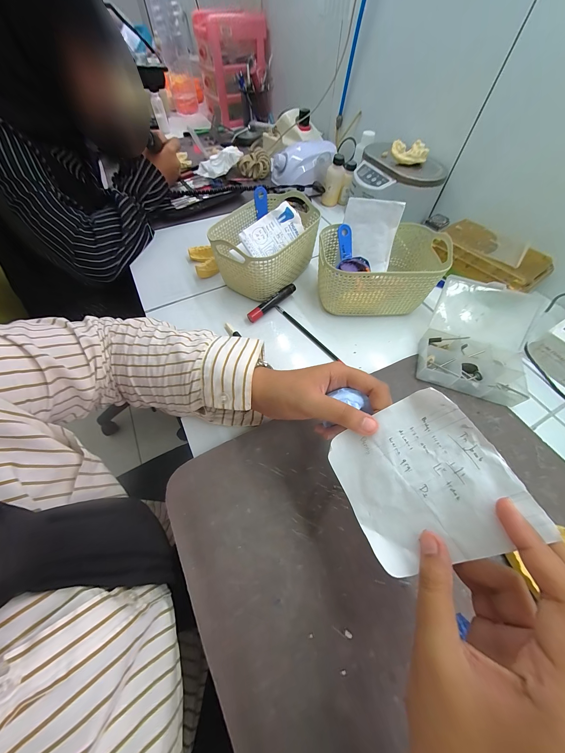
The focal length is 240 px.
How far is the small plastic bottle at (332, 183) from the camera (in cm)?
51.4
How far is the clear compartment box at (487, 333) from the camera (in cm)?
31.4
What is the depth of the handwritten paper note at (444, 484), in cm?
17.0
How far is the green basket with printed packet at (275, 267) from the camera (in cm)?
39.3
